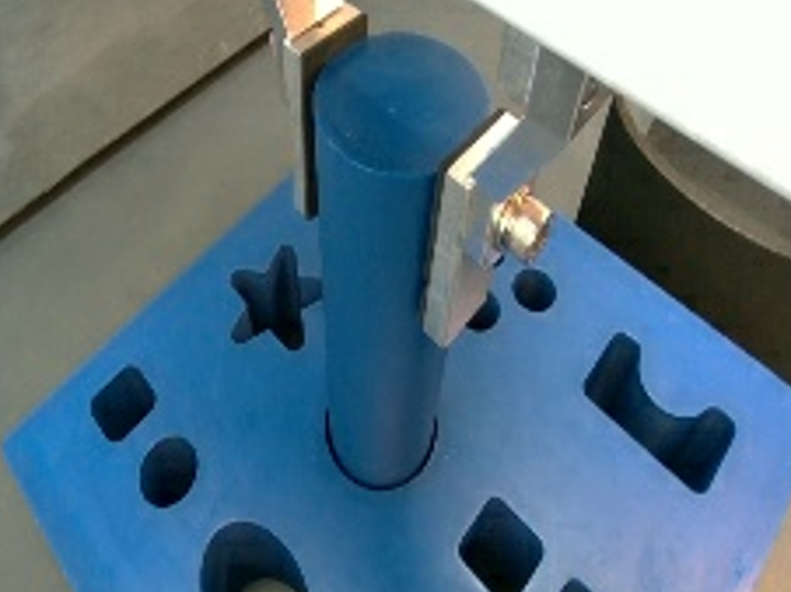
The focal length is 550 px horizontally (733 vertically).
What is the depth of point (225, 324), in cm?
23.5
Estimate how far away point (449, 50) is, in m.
0.133
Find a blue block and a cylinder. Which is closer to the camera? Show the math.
Blue block: at (582, 506), depth ≈ 19.3 cm
Cylinder: at (390, 113), depth ≈ 12.2 cm
Compare the depths: 12.2 < 19.3
Answer: cylinder
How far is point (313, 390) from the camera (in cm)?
21.9
